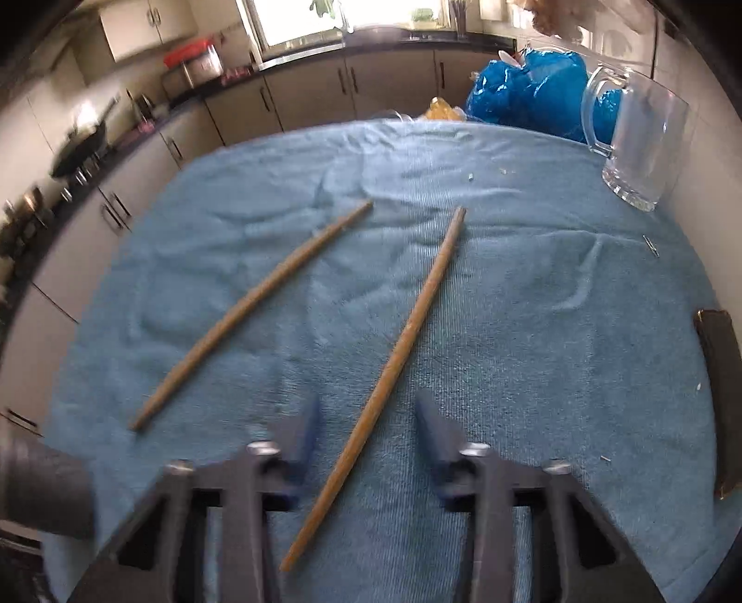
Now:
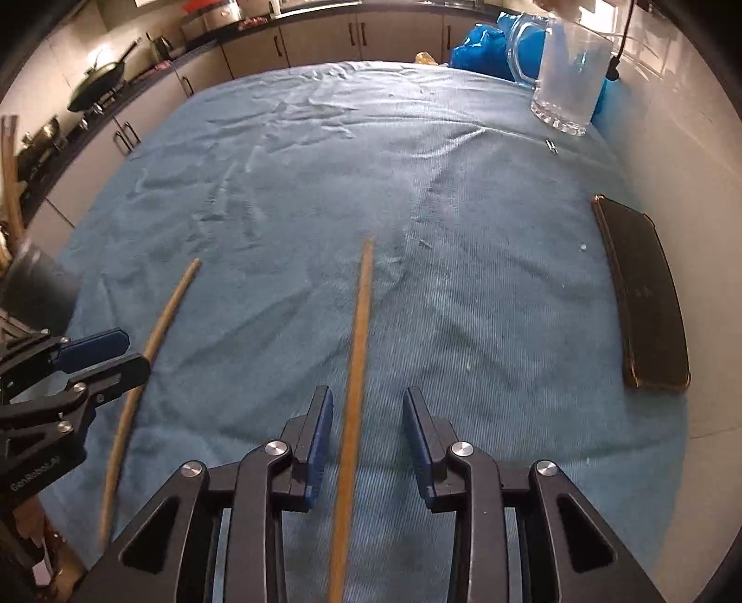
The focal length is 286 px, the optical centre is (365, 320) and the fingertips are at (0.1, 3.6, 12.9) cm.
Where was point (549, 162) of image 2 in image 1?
[659, 273]
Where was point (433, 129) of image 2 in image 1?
[557, 248]
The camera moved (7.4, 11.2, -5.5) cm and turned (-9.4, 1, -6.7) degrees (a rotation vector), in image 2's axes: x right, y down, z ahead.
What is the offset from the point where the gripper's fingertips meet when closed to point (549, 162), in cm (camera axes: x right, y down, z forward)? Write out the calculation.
In image 1: (659, 273)
Lens distortion: too large to triangulate
Depth ≈ 18.9 cm
Right of the camera ≈ 16.7 cm
Down from the camera ≈ -14.3 cm
From the fingertips = (right, down, depth) - fingertips = (16.7, -14.3, 18.9) - (0.1, 3.6, 12.9) = (16.6, -17.9, 6.0) cm
If I closed now, would that point be between the fingertips? no
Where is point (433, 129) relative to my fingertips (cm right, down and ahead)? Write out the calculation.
In image 1: (557, 248)
Lens distortion: too large to triangulate
Depth ≈ 21.0 cm
Right of the camera ≈ 6.1 cm
Down from the camera ≈ -17.3 cm
From the fingertips = (right, down, depth) - fingertips = (6.1, -17.3, 21.0) - (0.1, 3.6, 12.9) = (6.0, -20.9, 8.1) cm
If I closed now, would that point be between the fingertips? no
